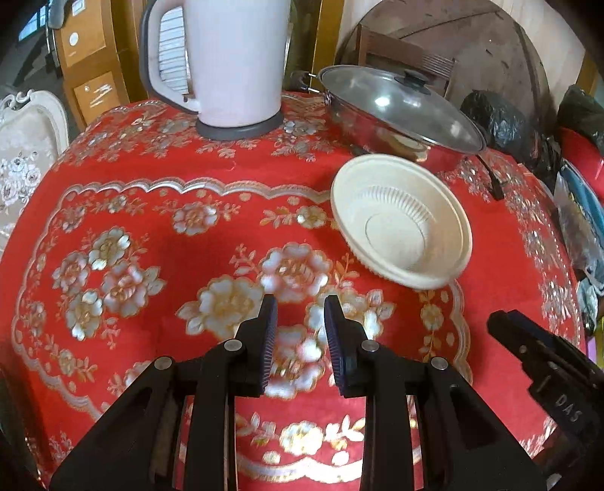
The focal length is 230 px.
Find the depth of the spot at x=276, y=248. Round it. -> 8 inches
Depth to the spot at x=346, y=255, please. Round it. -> 8 inches
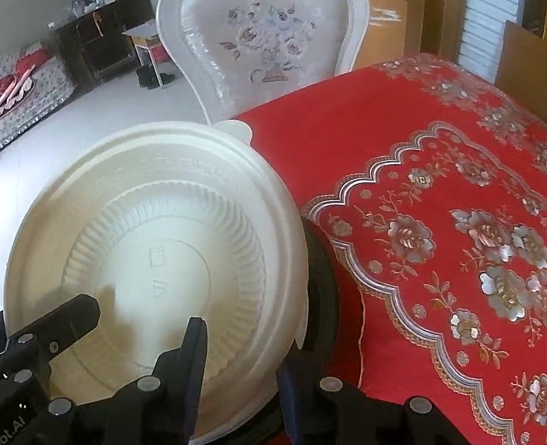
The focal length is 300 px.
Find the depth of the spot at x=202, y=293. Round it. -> 6 inches
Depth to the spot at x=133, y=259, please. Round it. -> 6 inches
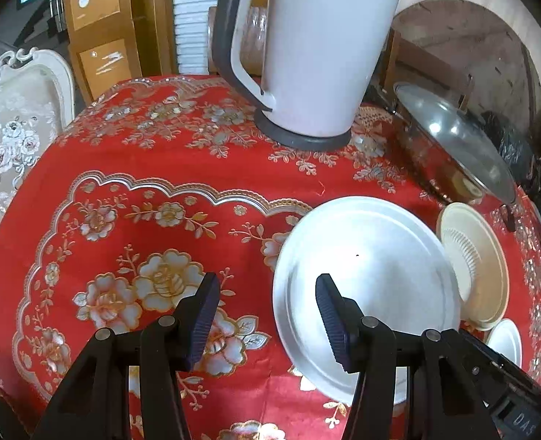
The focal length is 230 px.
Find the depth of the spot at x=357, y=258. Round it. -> 7 inches
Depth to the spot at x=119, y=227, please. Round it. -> 7 inches
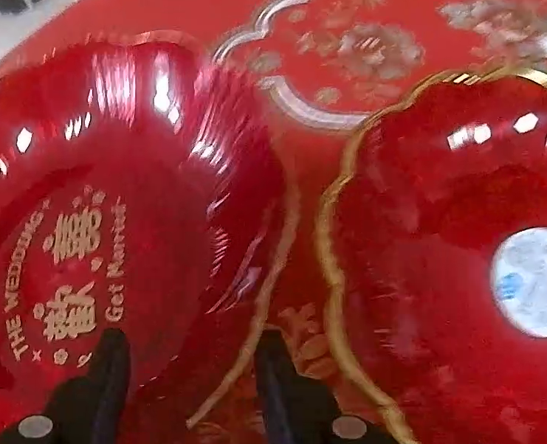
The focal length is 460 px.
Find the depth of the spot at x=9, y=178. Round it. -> 8 inches
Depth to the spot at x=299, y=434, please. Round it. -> 3 inches
